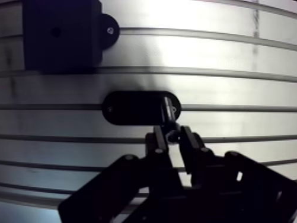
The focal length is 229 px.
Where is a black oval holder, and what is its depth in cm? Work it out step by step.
Location: (130, 108)
Edge pixels: (101, 108), (181, 108)
Size in the image = 181 - 101 = 80 px
Real size ≈ 10.4 cm
Distance = focal length · real size / size in the image = 229 · 10.4 / 80 = 29.8 cm
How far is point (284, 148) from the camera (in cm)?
32.7
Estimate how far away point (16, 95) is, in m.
0.300
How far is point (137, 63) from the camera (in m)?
0.285
